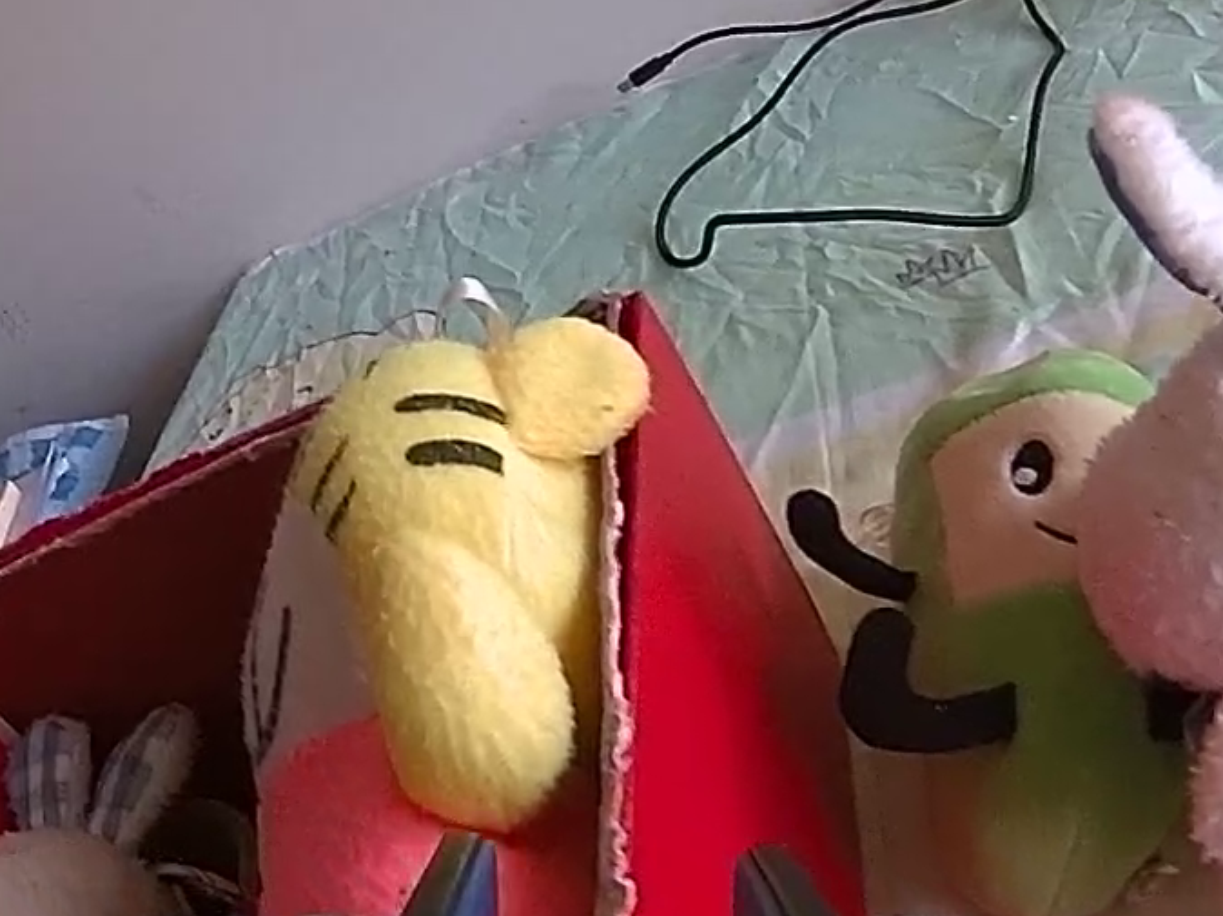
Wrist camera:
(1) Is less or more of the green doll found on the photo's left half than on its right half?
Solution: less
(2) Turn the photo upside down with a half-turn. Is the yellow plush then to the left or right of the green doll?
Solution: right
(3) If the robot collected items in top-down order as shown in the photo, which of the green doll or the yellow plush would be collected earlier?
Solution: the yellow plush
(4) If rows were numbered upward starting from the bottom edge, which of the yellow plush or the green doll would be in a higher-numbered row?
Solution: the yellow plush
